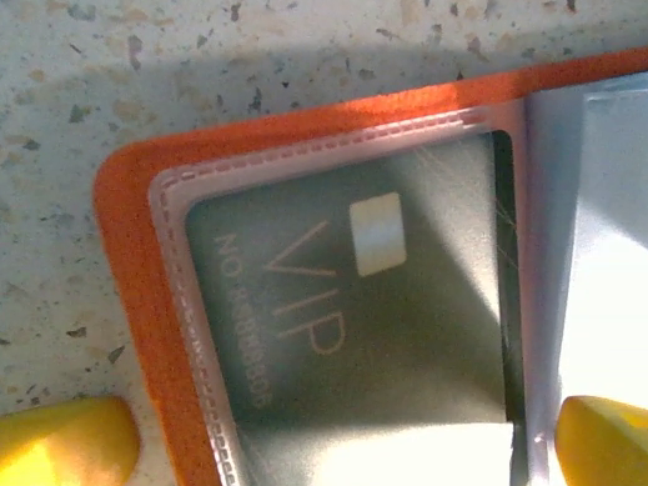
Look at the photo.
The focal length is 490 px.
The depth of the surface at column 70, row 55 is 76 mm.
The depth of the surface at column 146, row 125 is 81 mm.
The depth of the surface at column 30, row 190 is 80 mm.
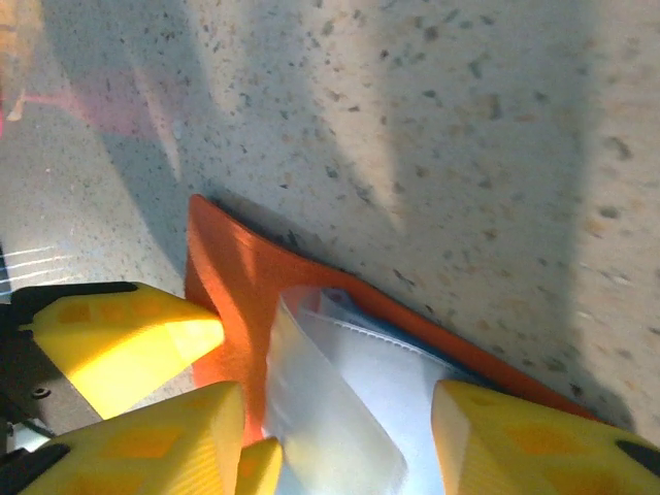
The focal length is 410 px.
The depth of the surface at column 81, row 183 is 246 mm.
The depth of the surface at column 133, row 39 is 165 mm.
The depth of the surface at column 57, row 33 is 219 mm.
